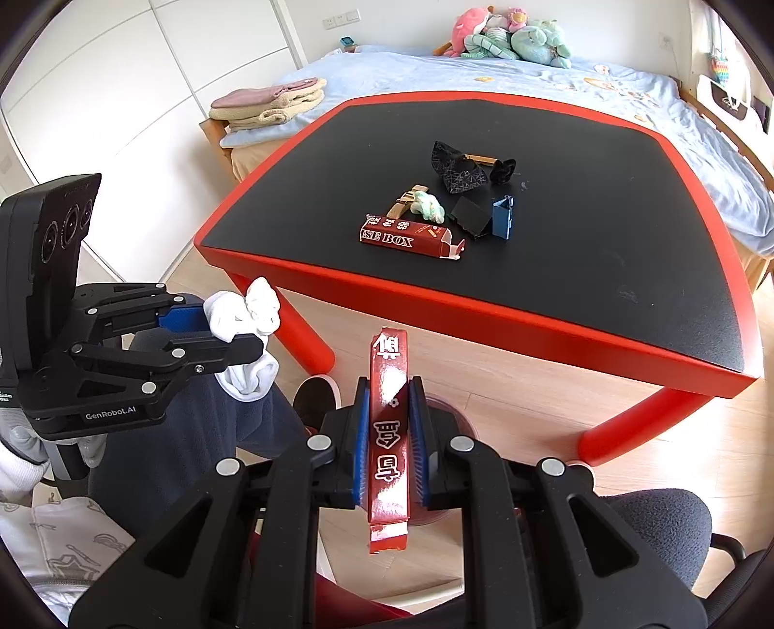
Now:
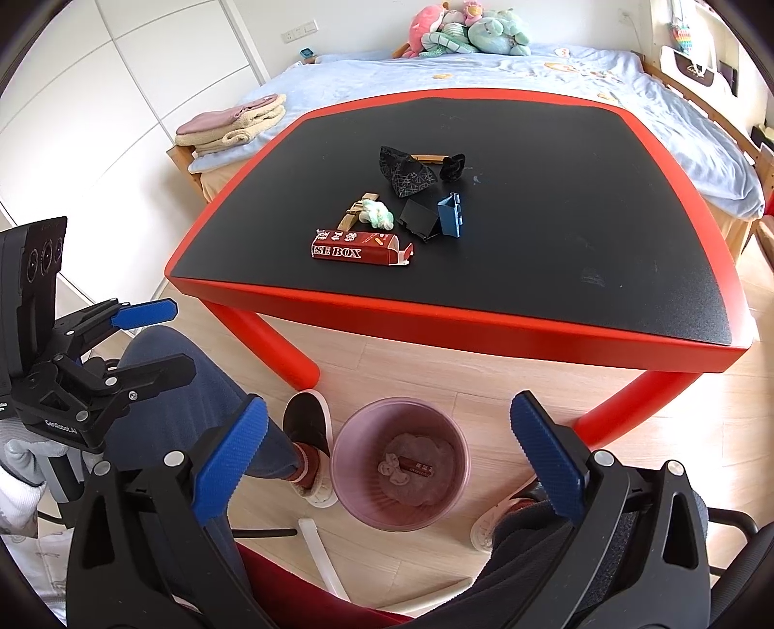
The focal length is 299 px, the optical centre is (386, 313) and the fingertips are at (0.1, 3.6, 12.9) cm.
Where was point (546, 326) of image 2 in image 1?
[581, 332]
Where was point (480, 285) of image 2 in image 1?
[526, 287]
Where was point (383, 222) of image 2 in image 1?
[435, 215]
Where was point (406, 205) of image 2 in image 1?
[458, 201]
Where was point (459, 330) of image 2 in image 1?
[504, 328]
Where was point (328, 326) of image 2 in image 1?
[370, 312]
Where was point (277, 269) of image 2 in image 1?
[321, 249]
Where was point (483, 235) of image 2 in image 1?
[529, 240]
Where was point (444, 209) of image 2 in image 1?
[499, 211]
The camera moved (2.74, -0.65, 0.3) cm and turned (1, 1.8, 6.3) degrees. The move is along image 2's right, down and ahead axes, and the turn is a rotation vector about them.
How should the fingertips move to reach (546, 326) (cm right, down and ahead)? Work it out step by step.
Same point in image 1: (581, 332)
Lens distortion: too large to triangulate
Depth ≈ 17.4 cm
Right of the camera ≈ 10.4 cm
Down from the camera ≈ 0.9 cm
Offset = (right, down, depth) - fingertips = (10.4, 0.9, 17.4) - (0.1, 3.6, 12.9) = (10.3, -2.7, 4.5) cm
Between the fingers? no
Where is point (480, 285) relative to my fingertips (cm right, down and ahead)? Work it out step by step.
Same point in image 1: (526, 287)
Lens distortion: too large to triangulate
Depth ≈ 20.3 cm
Right of the camera ≈ 6.6 cm
Down from the camera ≈ -2.0 cm
Offset = (right, down, depth) - fingertips = (6.6, -2.0, 20.3) - (0.1, 3.6, 12.9) = (6.5, -5.6, 7.4) cm
Between the fingers? no
